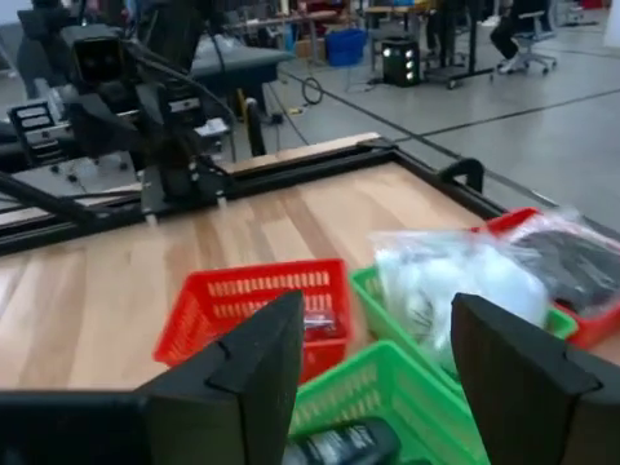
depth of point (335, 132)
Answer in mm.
3732

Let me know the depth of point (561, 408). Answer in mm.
58

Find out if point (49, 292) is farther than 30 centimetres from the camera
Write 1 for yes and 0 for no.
1

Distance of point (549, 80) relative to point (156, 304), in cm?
522.4

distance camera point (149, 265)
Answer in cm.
54.6

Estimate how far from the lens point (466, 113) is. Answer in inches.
151.7

